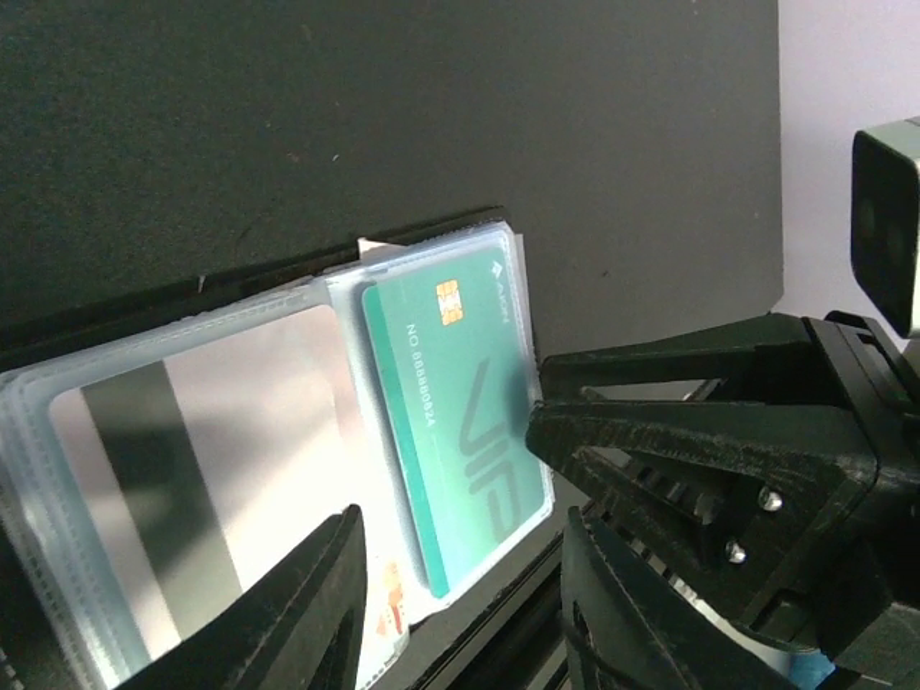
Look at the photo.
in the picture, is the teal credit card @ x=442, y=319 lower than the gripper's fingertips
no
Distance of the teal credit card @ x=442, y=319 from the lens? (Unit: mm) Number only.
146
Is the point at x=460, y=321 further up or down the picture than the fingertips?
up
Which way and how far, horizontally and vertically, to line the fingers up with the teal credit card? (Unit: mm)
left 6, then up 15
